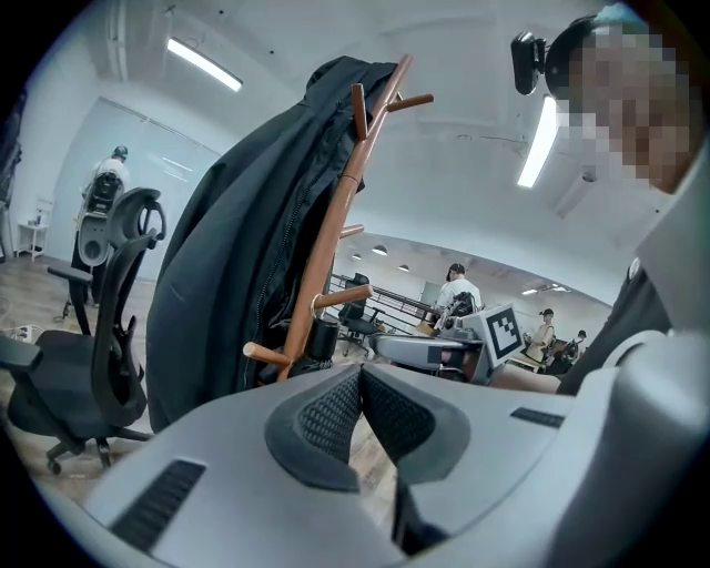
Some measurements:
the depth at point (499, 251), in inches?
about 92.0 inches
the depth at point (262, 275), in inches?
about 8.9 inches
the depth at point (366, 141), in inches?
about 9.0 inches
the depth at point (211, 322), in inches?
about 6.6 inches
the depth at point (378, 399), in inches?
about 3.2 inches
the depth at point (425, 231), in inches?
about 118.9 inches
